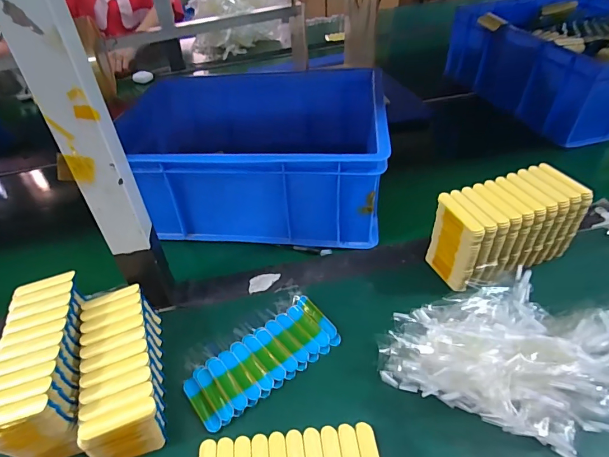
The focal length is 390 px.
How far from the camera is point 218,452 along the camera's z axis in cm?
33.8

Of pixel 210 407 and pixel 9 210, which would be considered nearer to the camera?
pixel 210 407

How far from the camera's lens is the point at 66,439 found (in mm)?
326

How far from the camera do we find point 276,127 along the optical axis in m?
0.767

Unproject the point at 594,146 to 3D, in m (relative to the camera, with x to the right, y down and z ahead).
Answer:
(0.512, -0.146, 0.746)

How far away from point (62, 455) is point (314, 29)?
163.5 centimetres

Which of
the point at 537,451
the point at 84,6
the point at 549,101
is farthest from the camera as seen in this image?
the point at 84,6

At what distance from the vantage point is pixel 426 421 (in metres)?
0.364

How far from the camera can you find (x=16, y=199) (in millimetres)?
951

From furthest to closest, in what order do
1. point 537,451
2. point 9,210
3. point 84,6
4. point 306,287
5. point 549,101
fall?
1. point 84,6
2. point 9,210
3. point 549,101
4. point 306,287
5. point 537,451

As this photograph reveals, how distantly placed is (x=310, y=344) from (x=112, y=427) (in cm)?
20.1

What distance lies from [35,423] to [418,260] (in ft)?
1.446

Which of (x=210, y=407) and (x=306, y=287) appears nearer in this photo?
(x=210, y=407)

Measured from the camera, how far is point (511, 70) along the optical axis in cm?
79.8

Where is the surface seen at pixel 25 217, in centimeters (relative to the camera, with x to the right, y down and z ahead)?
(-76.3, -3.1, 99.3)

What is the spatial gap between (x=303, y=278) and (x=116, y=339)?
231mm

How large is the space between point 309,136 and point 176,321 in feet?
1.483

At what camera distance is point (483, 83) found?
0.886 m

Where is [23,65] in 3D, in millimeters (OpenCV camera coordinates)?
(-212, -123, 273)

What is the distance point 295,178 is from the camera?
0.478 metres

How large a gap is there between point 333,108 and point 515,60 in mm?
367

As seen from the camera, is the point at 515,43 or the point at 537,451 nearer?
the point at 537,451

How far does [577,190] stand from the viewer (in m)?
0.458
